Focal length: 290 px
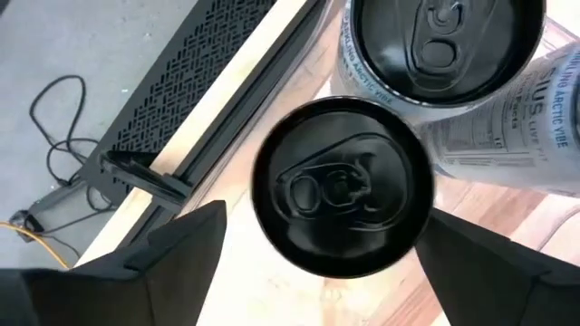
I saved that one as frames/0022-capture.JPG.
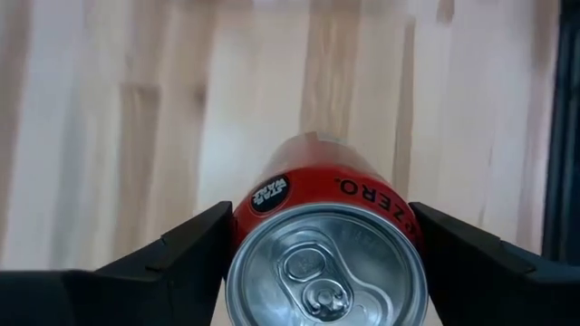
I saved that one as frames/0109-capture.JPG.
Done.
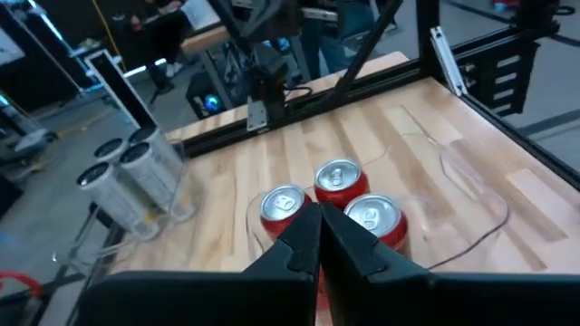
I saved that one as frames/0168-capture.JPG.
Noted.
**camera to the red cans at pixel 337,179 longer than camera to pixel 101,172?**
no

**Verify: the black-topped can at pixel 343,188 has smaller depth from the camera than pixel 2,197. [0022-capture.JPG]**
yes

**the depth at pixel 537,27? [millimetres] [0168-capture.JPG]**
630

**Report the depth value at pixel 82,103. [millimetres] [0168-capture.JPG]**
4374

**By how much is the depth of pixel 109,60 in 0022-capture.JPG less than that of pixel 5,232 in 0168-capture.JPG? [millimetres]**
1278

